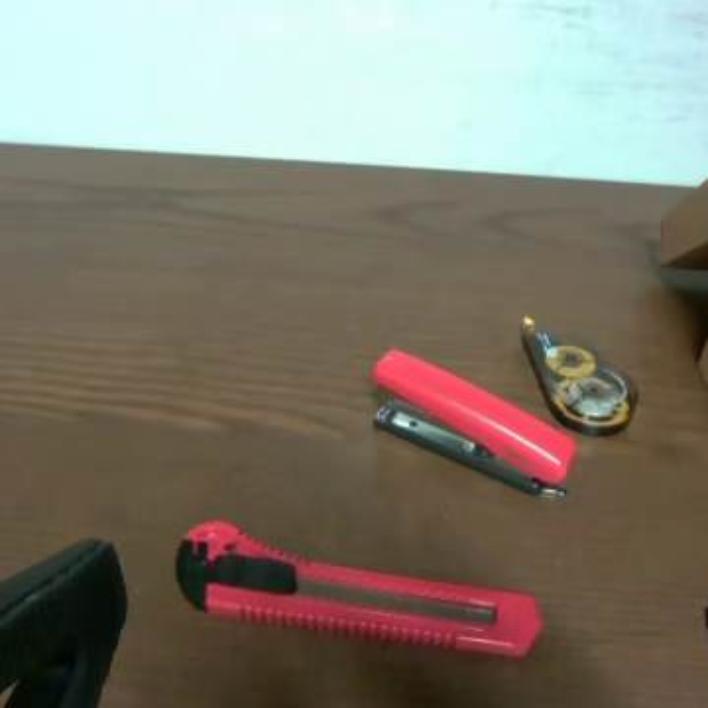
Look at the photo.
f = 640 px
**Question:** What distance separates the red box cutter at (244, 581) from the camera?
**Answer:** ~24.6 cm

**Question:** In image terms, is the red box cutter at (244, 581) left of the end effector? Reply YES or NO.
**Answer:** YES

